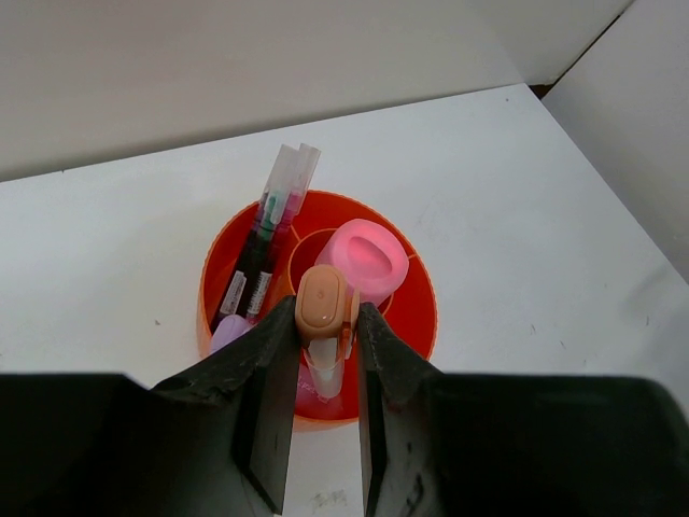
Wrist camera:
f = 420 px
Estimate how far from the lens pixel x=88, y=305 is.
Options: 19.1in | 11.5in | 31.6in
11.5in

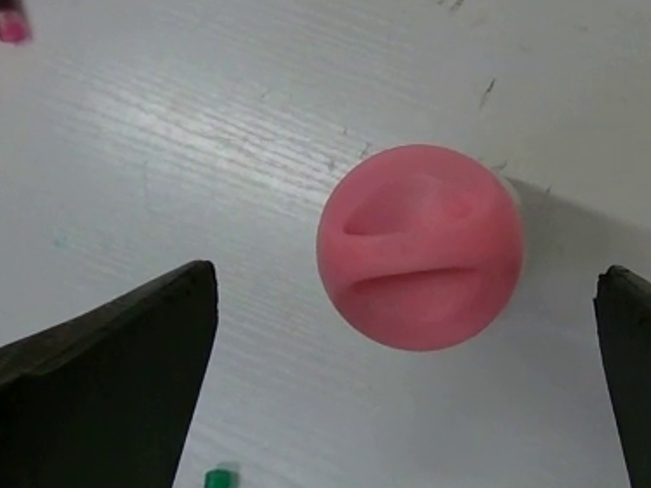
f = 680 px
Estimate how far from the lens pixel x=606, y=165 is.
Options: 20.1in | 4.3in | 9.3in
9.3in

